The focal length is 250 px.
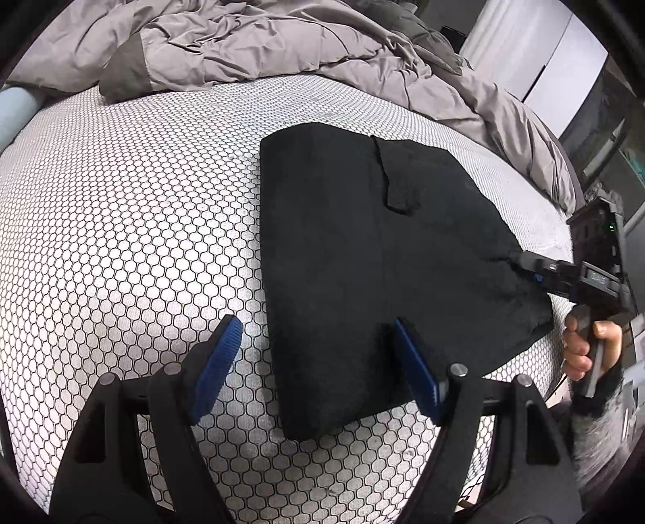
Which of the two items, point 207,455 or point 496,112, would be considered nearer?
point 207,455

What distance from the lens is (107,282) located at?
0.129 metres

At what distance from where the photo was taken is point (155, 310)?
13.3cm

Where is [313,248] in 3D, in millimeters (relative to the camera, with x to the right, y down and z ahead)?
(-3, -5, 156)

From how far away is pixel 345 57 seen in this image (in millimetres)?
489

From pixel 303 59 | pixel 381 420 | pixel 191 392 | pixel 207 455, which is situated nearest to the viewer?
pixel 191 392

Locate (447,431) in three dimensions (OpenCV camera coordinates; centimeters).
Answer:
(3.4, 4.6, 4.7)

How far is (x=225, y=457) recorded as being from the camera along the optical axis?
0.098m

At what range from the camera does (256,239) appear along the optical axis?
0.615 ft

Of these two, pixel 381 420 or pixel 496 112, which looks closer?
pixel 381 420

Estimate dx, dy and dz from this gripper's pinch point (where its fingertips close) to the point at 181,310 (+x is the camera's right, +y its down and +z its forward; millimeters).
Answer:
(-86, -1, 9)

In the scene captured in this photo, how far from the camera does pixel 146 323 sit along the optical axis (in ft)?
0.414

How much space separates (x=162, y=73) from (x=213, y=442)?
0.518 m

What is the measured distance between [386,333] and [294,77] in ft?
1.851

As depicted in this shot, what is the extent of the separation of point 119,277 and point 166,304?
44 millimetres

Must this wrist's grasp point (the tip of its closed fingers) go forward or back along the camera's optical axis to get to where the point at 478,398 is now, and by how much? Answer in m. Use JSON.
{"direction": "back", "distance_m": 0.075}

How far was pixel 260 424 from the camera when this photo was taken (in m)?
0.116

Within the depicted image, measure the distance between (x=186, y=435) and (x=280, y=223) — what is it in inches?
5.46

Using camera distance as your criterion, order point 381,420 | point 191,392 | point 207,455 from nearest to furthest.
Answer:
point 191,392
point 207,455
point 381,420

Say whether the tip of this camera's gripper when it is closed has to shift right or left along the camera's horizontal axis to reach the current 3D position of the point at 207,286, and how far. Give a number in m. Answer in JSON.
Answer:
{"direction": "left", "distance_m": 0.073}

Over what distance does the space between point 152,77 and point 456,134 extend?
2.379 feet

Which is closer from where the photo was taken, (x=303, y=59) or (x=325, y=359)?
(x=325, y=359)

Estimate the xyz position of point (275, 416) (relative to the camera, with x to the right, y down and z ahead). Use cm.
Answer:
(-2.4, 9.1, 12.1)

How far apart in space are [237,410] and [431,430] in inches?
5.16

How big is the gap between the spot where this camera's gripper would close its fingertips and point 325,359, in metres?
0.021

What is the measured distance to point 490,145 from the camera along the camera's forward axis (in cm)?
57.1

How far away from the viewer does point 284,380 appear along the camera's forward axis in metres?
0.115
